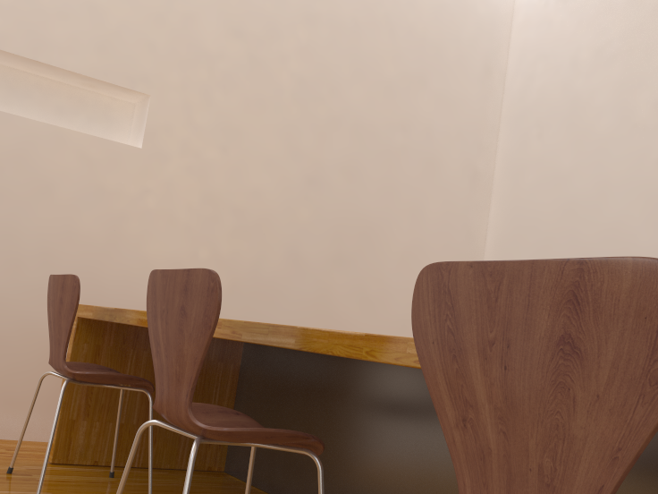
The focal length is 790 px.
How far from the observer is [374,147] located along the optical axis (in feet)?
14.7

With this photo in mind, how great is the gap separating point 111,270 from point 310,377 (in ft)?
4.05

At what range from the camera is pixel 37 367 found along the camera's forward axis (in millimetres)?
3444

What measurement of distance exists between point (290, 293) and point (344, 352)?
2.67 metres

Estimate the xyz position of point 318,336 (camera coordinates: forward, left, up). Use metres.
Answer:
(1.57, 0.02, -0.18)

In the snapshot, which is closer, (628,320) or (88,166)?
(628,320)

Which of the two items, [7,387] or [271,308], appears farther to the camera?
[271,308]

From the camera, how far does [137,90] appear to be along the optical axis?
3.73m

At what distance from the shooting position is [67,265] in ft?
11.6

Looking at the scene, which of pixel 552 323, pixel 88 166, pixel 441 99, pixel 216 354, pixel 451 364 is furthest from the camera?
pixel 441 99

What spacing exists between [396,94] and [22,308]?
7.73 ft

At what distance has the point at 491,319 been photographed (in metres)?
0.85

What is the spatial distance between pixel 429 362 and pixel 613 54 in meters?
3.87

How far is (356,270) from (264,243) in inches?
23.2

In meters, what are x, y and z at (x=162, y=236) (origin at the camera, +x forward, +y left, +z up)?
(3.77, 0.80, 0.05)

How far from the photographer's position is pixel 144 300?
371 centimetres

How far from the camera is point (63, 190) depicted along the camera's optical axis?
11.6 feet

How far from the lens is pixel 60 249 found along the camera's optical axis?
138 inches

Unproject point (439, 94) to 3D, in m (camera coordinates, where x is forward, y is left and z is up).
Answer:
(4.74, -0.66, 0.91)

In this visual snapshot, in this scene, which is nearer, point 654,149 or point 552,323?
point 552,323

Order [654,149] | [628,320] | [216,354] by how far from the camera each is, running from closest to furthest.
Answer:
1. [628,320]
2. [216,354]
3. [654,149]

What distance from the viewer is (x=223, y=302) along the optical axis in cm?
393

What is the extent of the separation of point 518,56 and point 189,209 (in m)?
2.40
